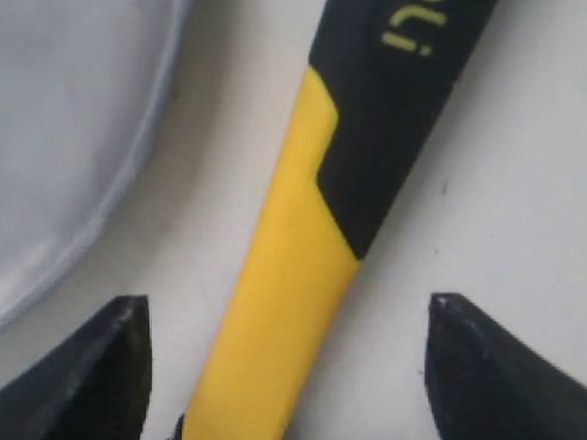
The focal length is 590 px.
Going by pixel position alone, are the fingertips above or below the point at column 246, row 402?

above

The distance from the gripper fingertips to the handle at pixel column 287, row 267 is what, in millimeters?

19 mm

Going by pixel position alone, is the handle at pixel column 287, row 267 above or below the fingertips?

above

